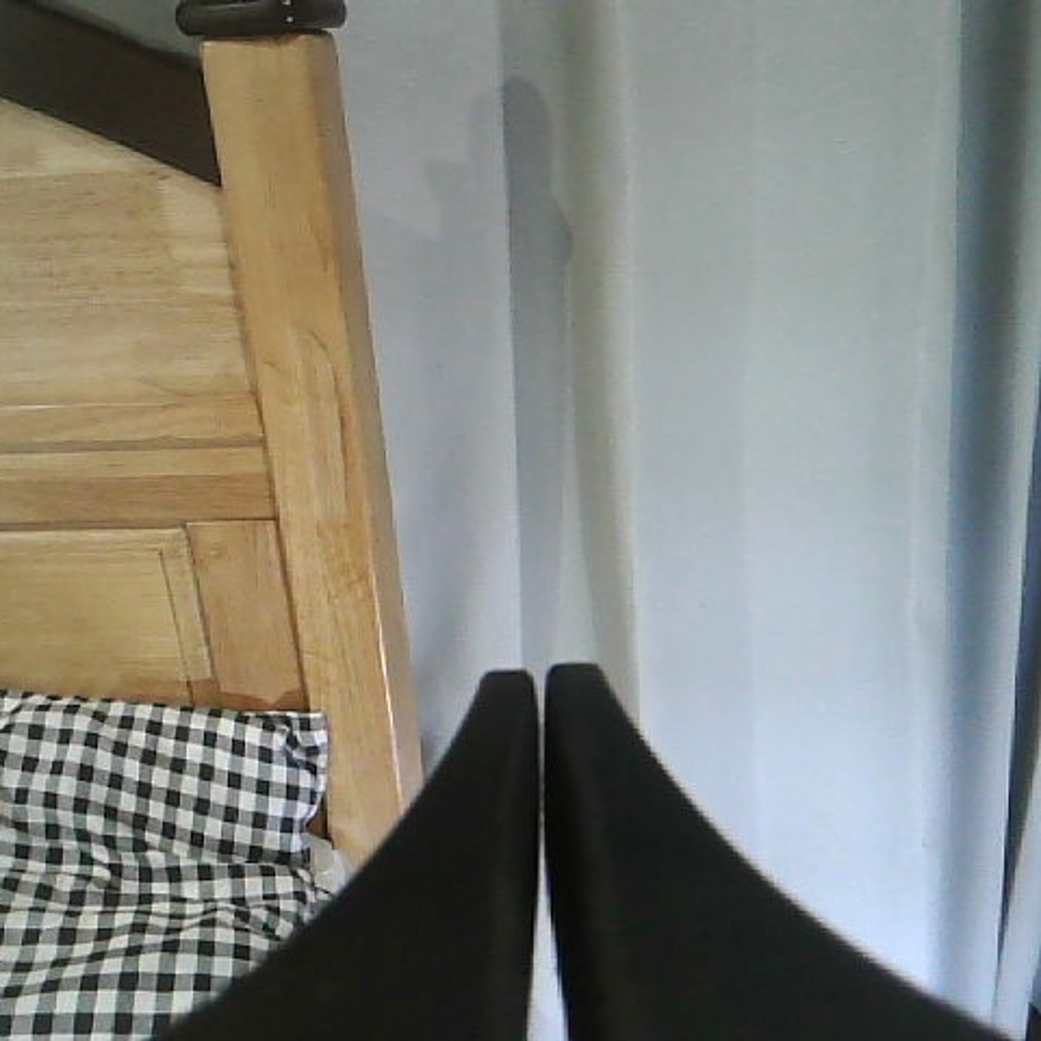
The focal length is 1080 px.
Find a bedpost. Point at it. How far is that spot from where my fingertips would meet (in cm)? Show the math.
Where the fingertips would meet: pixel (538, 743), depth: about 12.0 cm
Bedpost: pixel (270, 85), depth: about 59.2 cm
Forward = object depth - fingertip depth = 59.2 - 12.0 = 47.2 cm
Right of the fingertips: about -14.6 cm
Down from the fingertips: about -24.3 cm
Distance = sqrt(forward^2 + right^2 + down^2) = sqrt(47.2^2 + (-14.6)^2 + (-24.3)^2) = 55.1 cm
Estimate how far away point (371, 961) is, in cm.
6.7
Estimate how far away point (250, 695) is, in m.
0.762
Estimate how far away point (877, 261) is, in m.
0.725
